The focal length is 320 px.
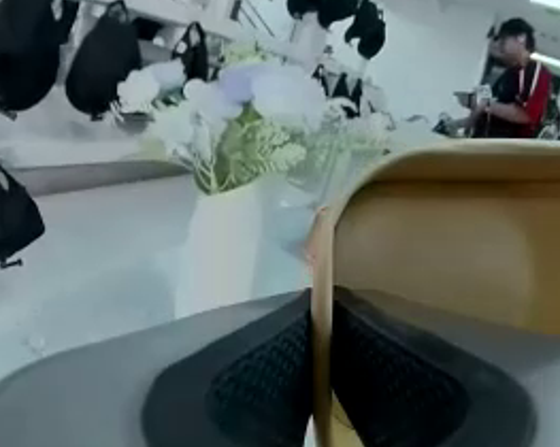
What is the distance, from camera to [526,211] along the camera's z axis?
0.13 m

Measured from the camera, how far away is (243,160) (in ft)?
0.78

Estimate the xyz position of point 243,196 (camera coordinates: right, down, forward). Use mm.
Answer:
(-30, -21, 268)

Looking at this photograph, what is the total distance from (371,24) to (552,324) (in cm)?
158.1

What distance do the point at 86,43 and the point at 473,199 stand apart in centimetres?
69.9

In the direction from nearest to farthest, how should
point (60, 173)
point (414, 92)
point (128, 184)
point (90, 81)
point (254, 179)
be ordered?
point (254, 179), point (90, 81), point (60, 173), point (128, 184), point (414, 92)

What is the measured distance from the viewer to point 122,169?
139.5 centimetres

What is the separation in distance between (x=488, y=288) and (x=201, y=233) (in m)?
0.22

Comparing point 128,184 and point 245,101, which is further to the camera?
point 128,184

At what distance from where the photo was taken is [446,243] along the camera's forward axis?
0.13 metres

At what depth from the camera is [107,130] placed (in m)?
0.77

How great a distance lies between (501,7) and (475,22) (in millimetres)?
460

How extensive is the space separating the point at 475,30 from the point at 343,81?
4.08 meters

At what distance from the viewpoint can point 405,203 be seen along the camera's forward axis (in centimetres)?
13.2

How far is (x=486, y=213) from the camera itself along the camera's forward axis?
0.13 metres

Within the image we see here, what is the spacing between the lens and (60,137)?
0.65m

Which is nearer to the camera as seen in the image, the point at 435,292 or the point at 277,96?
the point at 435,292

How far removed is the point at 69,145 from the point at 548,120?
2.13 meters

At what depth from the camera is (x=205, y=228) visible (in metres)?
0.28

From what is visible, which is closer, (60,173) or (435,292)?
(435,292)

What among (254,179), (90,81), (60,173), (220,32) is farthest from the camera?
(60,173)

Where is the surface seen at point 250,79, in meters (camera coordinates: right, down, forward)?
(-0.022, -0.099, 0.208)

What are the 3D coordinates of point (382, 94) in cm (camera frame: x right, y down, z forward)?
(167.0, -205.4, 476.6)
